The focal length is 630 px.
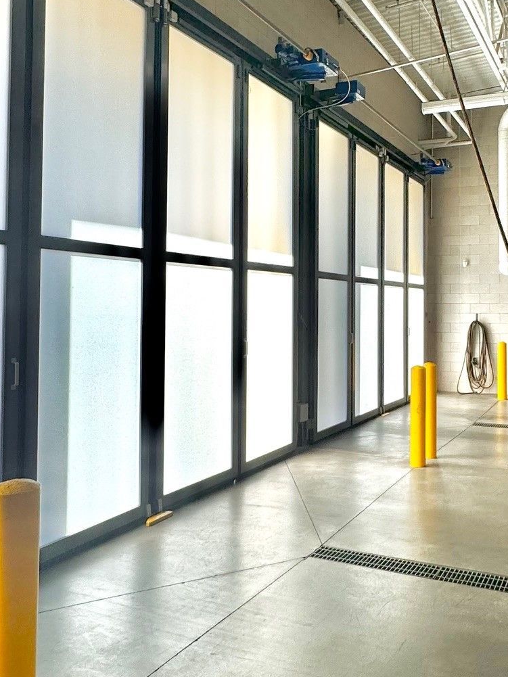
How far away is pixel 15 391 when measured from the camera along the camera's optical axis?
3.83 m

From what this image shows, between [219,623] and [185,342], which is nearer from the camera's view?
[219,623]

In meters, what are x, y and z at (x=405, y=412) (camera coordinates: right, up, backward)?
(2.35, -1.11, -9.55)

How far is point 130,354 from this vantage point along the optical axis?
4.62 meters

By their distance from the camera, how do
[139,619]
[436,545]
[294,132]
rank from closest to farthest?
[139,619] < [436,545] < [294,132]

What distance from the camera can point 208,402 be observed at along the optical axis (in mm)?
5425

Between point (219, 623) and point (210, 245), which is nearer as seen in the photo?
point (219, 623)

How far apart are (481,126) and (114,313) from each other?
9139 mm

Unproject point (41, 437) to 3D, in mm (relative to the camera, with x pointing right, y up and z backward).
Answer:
(-1207, -561, -4024)

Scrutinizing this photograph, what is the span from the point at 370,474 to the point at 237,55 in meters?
4.00

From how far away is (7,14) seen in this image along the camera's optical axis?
3676 millimetres

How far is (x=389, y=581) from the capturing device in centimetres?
358

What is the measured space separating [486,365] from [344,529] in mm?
7479

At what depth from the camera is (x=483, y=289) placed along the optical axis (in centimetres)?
1102

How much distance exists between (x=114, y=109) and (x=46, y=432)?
84.1 inches

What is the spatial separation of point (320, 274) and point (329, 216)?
80 centimetres

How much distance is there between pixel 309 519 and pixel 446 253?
7977 mm

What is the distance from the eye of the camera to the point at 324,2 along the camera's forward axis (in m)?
7.33

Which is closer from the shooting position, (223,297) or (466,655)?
(466,655)

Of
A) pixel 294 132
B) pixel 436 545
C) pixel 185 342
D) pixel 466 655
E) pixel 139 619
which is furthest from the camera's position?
pixel 294 132

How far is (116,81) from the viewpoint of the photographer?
172 inches

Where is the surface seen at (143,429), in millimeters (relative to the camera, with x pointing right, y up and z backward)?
(-751, -623, -4756)

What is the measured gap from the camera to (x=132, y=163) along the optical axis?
178 inches
